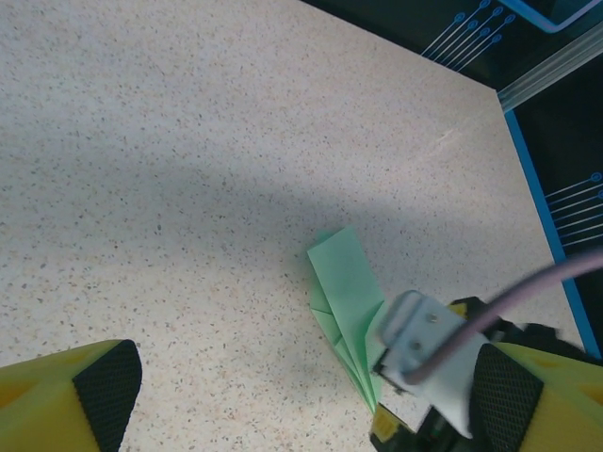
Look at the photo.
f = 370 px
Measured point to point, pixel (111, 322) and the plane near (347, 291) are 9.5 in apart.
The camera sees the plane near (347, 291) at a depth of 16.6 in.
Of pixel (393, 170) and pixel (43, 218), the one sitting further away is pixel (393, 170).
In camera coordinates, pixel (398, 233) has a depth of 19.7 in.
The estimated depth of pixel (166, 227) from the camera is 13.6 in.
